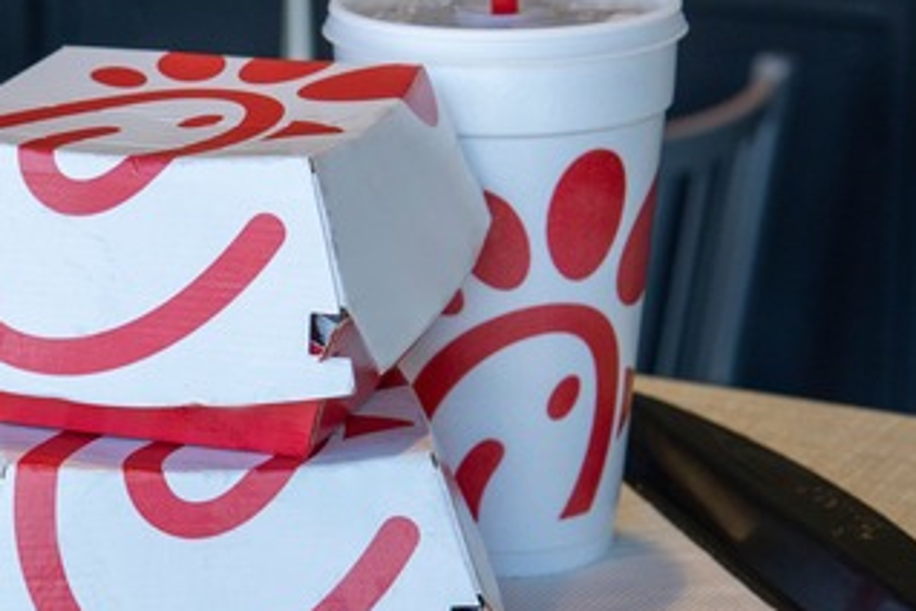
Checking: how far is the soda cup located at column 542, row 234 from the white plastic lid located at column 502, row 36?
6.0 cm
